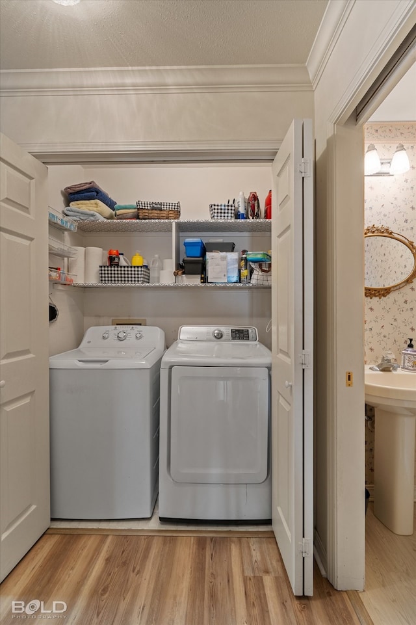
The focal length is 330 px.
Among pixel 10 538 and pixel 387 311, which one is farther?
pixel 387 311

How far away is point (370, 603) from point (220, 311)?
6.25ft

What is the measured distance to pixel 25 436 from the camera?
168 centimetres

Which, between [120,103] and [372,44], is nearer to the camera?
[372,44]

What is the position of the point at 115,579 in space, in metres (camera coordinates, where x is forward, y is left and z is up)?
(1.53, 0.42, -1.22)

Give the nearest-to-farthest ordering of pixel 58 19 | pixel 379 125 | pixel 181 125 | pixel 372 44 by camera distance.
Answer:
pixel 372 44 → pixel 58 19 → pixel 181 125 → pixel 379 125

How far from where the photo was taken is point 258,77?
1.76 m

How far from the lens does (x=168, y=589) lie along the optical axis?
148 cm

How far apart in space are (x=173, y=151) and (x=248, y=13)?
663 millimetres

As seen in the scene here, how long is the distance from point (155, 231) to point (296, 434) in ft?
6.43

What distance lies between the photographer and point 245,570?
160cm

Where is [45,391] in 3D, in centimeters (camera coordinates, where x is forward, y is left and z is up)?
(185, 90, -44)

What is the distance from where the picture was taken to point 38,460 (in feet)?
5.82

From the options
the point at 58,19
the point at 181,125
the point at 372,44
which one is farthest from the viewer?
the point at 181,125

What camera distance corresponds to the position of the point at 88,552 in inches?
67.2

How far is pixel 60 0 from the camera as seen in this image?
1.34m

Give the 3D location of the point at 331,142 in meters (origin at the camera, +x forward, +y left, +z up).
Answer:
(1.48, -0.55, 0.75)

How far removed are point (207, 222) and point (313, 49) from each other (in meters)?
1.15

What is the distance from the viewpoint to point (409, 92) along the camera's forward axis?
5.93ft

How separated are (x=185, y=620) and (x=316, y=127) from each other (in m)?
2.31

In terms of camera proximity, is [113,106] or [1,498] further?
[113,106]

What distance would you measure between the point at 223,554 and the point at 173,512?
358 mm

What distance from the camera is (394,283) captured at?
2156 millimetres
